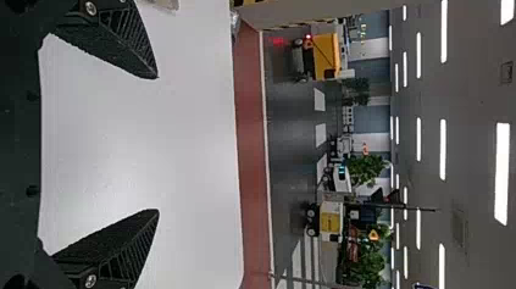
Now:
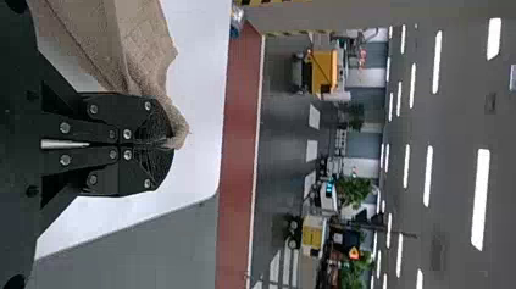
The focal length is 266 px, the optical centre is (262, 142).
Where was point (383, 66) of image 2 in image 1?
[385, 35]
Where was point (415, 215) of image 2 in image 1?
[431, 188]
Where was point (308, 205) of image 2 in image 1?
[322, 190]
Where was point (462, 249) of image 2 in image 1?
[486, 224]
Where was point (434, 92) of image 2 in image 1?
[443, 61]
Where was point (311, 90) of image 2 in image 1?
[315, 77]
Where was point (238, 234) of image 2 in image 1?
[258, 236]
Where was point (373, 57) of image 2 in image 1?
[374, 27]
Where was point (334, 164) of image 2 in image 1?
[345, 143]
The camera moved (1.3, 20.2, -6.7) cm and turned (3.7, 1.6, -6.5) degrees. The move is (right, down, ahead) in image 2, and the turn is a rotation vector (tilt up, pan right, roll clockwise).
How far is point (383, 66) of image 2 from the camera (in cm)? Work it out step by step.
Match in image 1: (385, 35)
Lens distortion: small
Without the rotation = (385, 35) rotated by (-3.7, -1.6, 6.5) degrees = (384, 69)
Parallax in y = 69 − 66 = 3 px, too small to triangulate
Estimated depth ≈ 1398.9 cm
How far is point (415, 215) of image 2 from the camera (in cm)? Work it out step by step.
Match in image 1: (431, 188)
Lens distortion: small
Without the rotation = (431, 188) rotated by (-3.7, -1.6, 6.5) degrees = (416, 223)
Parallax in y = 223 − 215 = 8 px, too small to triangulate
Estimated depth ≈ 659.0 cm
